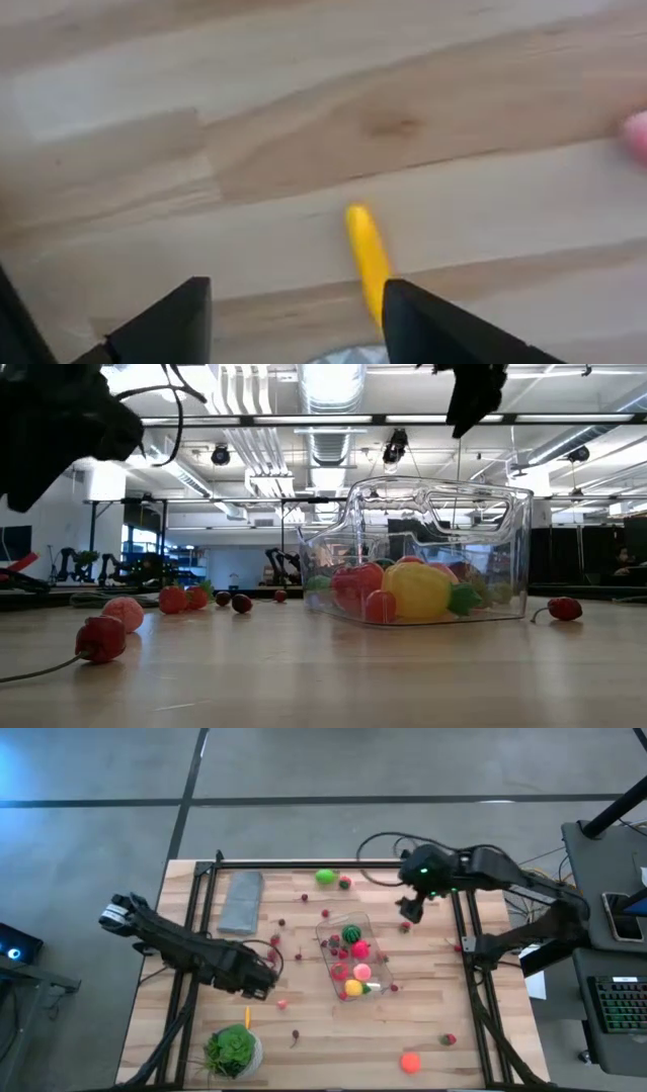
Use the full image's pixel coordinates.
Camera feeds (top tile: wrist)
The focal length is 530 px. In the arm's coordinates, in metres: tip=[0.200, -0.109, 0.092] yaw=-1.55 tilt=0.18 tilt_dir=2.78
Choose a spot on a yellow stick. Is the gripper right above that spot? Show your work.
Yellow stick: pixel (369, 251)
Spot straight below the gripper: (295, 130)
Offset right in the image ≈ 0.030 m
Offset up in the image ≈ -0.047 m
Image right, in the arm's axes = (cos(yaw), sin(yaw)) = (cos(-1.55), sin(-1.55)) = (0.021, -1.000)
Image up, in the arm's axes = (-sin(yaw), cos(yaw)) = (1.000, 0.021)
Move = offset right × image right + offset up × image up = 0.030 × (0.021, -1.000) + (-0.047) × (1.000, 0.021) = (-0.046, -0.031) m
Target = tip + move = (0.200, -0.109) + (-0.046, -0.031) = (0.154, -0.140) m
Distance to move = √((-0.046)² + (-0.031)²) = 0.055 m
Lined up (within 0.02 m)? 0.055 ≥ 0.02, so no
